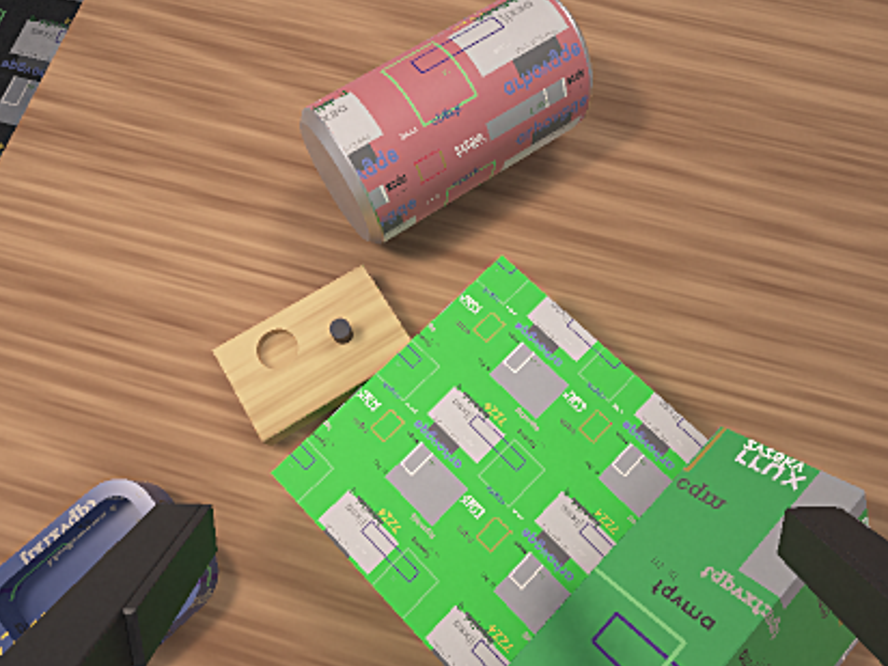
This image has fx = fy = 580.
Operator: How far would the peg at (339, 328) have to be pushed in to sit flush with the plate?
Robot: 0.9 cm
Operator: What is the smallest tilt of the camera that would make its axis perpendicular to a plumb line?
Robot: 72 degrees
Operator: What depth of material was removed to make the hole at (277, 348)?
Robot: 0.6 cm
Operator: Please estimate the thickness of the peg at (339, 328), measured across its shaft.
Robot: 0.9 cm
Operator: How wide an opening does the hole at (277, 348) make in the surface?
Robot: 1.9 cm
